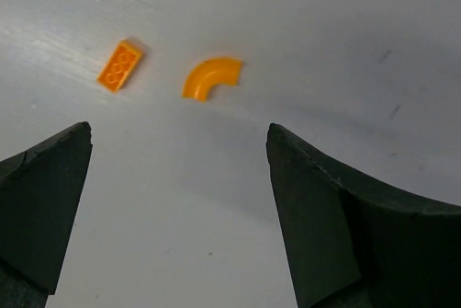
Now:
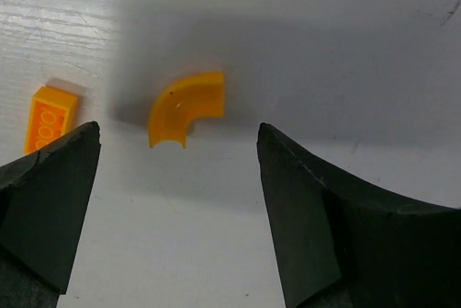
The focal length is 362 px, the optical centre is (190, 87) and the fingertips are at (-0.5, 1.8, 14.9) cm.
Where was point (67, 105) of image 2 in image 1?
[138, 53]
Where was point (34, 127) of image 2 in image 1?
[110, 63]
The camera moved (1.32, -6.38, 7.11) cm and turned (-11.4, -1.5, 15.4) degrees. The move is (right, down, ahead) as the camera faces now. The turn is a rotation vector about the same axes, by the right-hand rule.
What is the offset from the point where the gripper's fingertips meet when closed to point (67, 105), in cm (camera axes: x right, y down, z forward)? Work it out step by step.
Match in image 1: (138, 53)
Lens distortion: small
Without the rotation = (138, 53) rotated by (11.4, 1.5, -15.4) degrees = (129, -6)
Disparity in y = -6 - 105 = -111 px
Pixels from centre = -6 - 87 = -93 px
Depth = (focal length * move down - pixels from centre * move ahead) / disparity = (362 * (-6.38) - (-93) * 7.11) / (-111) = (-2309.56 - (-661.23)) / (-111) = -1648.33 / (-111) = 14.8 cm
Right of the camera = (x - centre x) * depth / focal length = (67 - 190) * 14.8 / 362 = -5.0 cm
Down from the camera = (y - centre y) * depth / focal length = (105 - 87) * 14.8 / 362 = 0.7 cm
Offset = (right, down, depth) - fingertips = (-5.0, 0.7, 14.8) - (-0.5, 1.8, 14.9) = (-4.5, -1.1, -0.1) cm
Would the fingertips close on that exact spot? maybe
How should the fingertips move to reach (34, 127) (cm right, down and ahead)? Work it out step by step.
Match in image 1: (110, 63)
Lens distortion: small
Without the rotation = (110, 63) rotated by (11.4, 1.5, -15.4) degrees = (104, 12)
Disparity in y = 12 - 127 = -115 px
Pixels from centre = 12 - 87 = -75 px
Depth = (focal length * move down - pixels from centre * move ahead) / disparity = (362 * (-6.38) - (-75) * 7.11) / (-115) = (-2309.56 - (-533.25)) / (-115) = -1776.31 / (-115) = 15.4 cm
Right of the camera = (x - centre x) * depth / focal length = (34 - 190) * 15.4 / 362 = -6.6 cm
Down from the camera = (y - centre y) * depth / focal length = (127 - 87) * 15.4 / 362 = 1.7 cm
Offset = (right, down, depth) - fingertips = (-6.6, 1.7, 15.4) - (-0.5, 1.8, 14.9) = (-6.1, -0.1, 0.5) cm
Would the fingertips close on that exact spot? no
